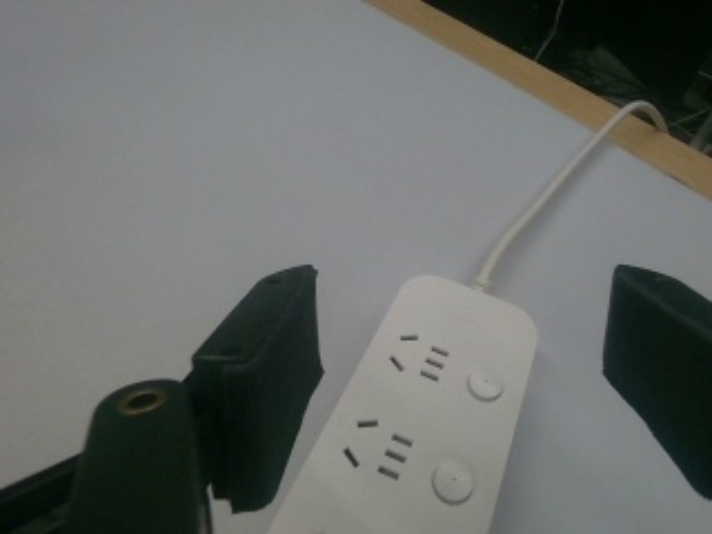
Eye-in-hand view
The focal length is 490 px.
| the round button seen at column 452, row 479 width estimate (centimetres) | 1.4 |
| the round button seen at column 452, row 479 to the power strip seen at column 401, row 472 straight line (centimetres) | 1.8 |
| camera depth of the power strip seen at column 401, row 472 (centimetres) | 16.9 |
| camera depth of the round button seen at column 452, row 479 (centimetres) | 16.9 |
